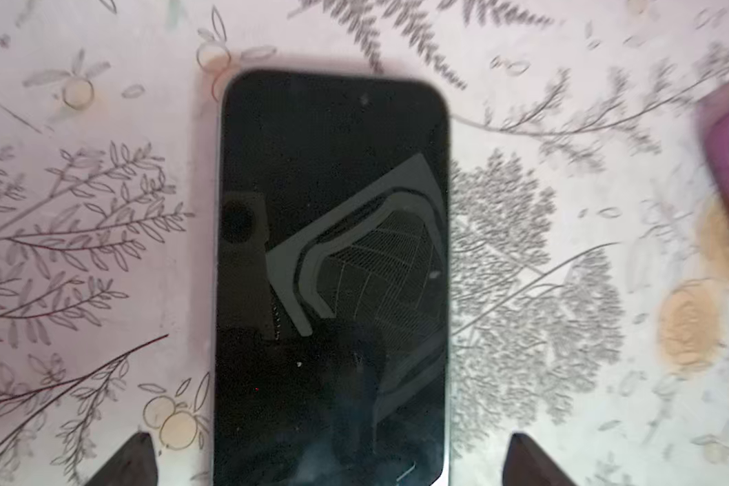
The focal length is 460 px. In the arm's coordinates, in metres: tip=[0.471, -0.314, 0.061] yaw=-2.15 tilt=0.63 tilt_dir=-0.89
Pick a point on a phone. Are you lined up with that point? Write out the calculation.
Phone: at (331, 298)
Where the gripper would land if lowered vertically: (309, 399)
Offset right in the picture ≈ 0.005 m
Offset up in the picture ≈ 0.025 m
Picture right, in the arm's axes = (cos(yaw), sin(yaw)) = (cos(-2.15), sin(-2.15)) = (-0.547, -0.837)
Picture up, in the arm's axes = (-sin(yaw), cos(yaw)) = (0.837, -0.547)
Move = offset right × picture right + offset up × picture up = 0.005 × (-0.547, -0.837) + 0.025 × (0.837, -0.547) = (0.018, -0.018) m
Target = tip + move = (0.471, -0.314) + (0.018, -0.018) = (0.489, -0.332) m
Distance to move = √(0.018² + (-0.018)²) = 0.025 m
Lined up (within 0.02 m)? 0.025 ≥ 0.02, so no
